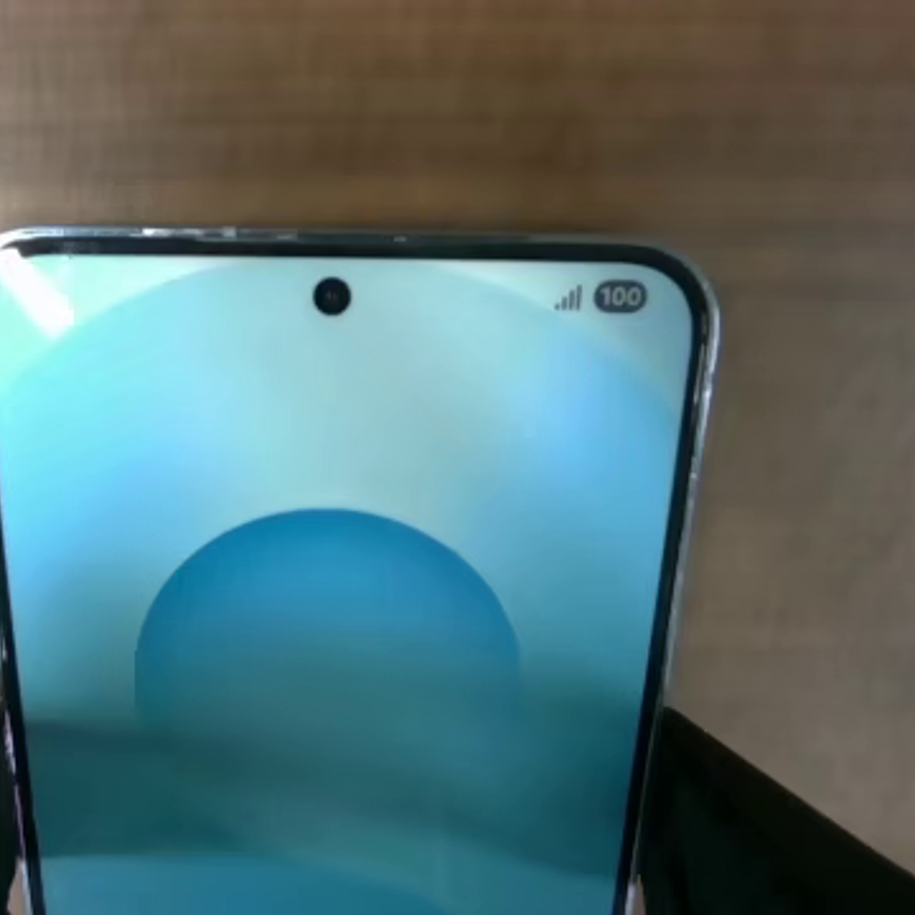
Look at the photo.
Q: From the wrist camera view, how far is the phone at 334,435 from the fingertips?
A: 40 millimeters
